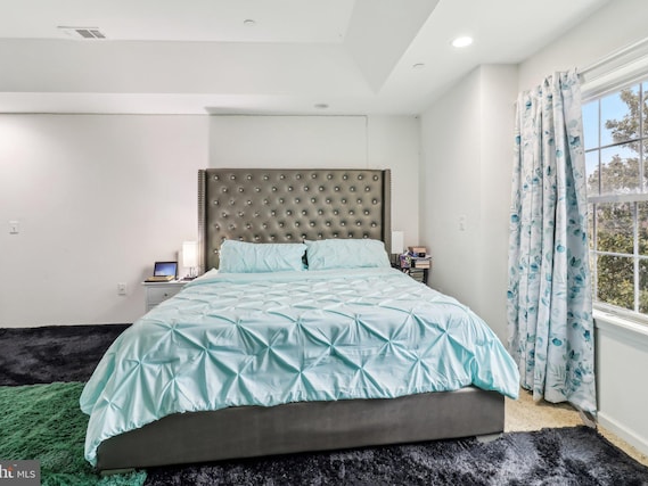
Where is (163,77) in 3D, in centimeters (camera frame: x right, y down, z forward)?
(-135, -139, 305)

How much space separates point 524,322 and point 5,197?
4769 millimetres

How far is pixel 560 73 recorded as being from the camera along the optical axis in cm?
210

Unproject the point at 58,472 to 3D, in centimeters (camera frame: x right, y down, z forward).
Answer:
(-117, 102, 160)

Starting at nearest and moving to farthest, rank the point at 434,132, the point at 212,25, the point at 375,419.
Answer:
1. the point at 375,419
2. the point at 212,25
3. the point at 434,132

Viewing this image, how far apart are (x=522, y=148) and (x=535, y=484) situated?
1.93 m

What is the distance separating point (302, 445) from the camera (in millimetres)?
1698

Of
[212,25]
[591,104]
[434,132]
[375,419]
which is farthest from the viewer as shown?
[434,132]

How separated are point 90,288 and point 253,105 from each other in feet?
8.14

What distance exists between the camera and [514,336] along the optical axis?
8.15 feet

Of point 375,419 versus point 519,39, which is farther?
point 519,39

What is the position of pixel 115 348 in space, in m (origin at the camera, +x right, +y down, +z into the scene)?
(-0.99, 0.50, 1.71)

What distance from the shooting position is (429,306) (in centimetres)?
189

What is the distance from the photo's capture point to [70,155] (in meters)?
3.64

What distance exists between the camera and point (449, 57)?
249 cm

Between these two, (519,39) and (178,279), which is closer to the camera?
(519,39)

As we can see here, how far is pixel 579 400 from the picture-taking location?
80.4 inches

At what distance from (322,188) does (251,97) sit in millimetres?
1098

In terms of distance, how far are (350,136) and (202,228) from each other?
1794mm

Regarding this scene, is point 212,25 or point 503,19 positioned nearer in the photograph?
point 503,19

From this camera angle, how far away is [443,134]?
129 inches

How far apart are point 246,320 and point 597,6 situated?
246 centimetres

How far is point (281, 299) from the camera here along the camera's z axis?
2.13m
